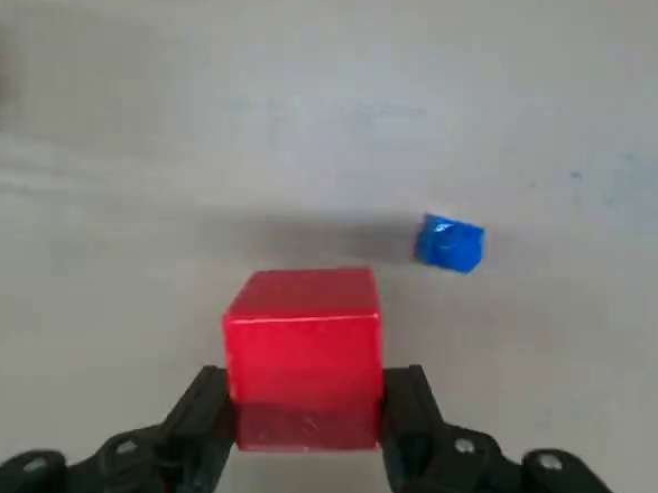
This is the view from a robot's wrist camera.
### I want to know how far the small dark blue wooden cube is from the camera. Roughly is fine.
27 cm.

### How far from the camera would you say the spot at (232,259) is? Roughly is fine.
31 cm.

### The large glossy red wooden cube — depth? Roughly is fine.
12 cm.

